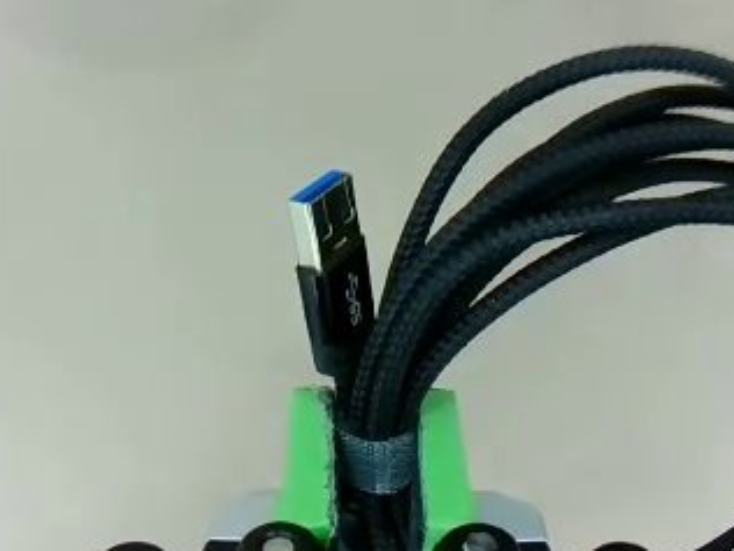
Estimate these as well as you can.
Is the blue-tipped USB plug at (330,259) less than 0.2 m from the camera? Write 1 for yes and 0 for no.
1
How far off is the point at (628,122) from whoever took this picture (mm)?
127
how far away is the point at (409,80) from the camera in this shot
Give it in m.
0.294
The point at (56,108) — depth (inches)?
11.2
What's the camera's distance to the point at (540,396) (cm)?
35.0
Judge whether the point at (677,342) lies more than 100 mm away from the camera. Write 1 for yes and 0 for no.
1
